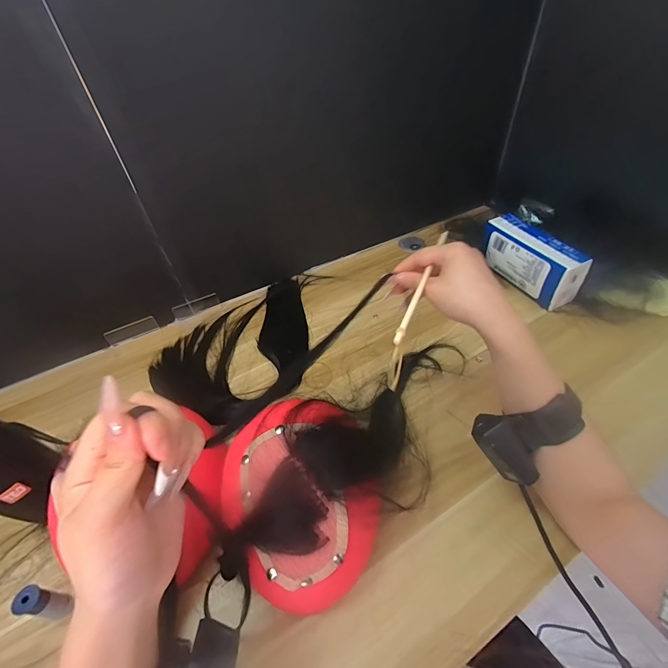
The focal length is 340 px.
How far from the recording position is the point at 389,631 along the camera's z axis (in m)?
0.35

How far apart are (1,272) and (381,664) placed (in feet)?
2.21

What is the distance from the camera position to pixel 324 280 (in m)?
0.70

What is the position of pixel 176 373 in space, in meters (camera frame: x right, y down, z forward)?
(-0.251, 0.063, 0.545)

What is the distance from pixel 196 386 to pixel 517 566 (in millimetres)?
461

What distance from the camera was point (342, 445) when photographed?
38.1 centimetres

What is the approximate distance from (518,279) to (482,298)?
0.38 meters

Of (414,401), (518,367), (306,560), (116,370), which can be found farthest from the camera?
(116,370)

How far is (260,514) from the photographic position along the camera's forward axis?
0.29m

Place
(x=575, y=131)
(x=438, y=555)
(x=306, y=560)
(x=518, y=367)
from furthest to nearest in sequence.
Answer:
1. (x=575, y=131)
2. (x=438, y=555)
3. (x=518, y=367)
4. (x=306, y=560)

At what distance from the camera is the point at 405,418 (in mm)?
459

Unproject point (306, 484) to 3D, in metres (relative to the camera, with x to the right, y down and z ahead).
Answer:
(-0.023, 0.130, 0.296)

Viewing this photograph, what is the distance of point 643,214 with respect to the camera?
0.55m

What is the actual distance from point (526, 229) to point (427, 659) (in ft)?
2.07

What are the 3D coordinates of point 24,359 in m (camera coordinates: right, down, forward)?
(-0.469, 0.039, 0.522)

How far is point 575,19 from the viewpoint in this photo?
1.816 ft

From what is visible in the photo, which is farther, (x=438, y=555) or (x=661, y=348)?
(x=661, y=348)

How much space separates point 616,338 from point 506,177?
0.47 m

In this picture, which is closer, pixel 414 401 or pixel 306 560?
pixel 306 560

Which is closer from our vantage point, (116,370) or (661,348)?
(116,370)

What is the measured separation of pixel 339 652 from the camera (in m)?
0.33

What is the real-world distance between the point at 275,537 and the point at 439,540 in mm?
191

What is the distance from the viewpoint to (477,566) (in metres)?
0.36
